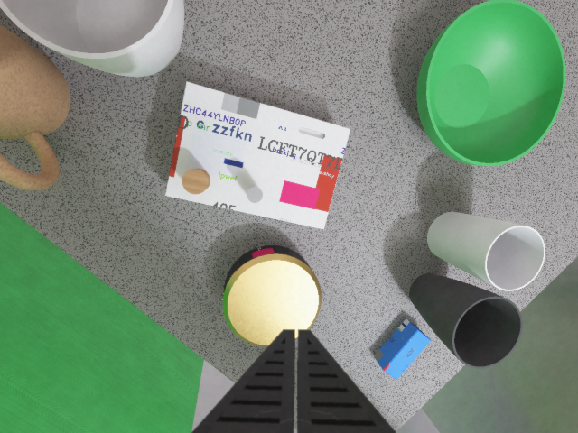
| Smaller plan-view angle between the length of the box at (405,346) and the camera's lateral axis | 50 degrees |
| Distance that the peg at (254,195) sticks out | 25 millimeters |
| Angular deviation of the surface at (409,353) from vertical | 90 degrees |
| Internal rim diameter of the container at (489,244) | 51 millimeters |
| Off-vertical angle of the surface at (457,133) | 64 degrees |
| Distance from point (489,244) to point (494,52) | 177 millimeters |
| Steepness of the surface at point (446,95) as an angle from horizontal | 0 degrees |
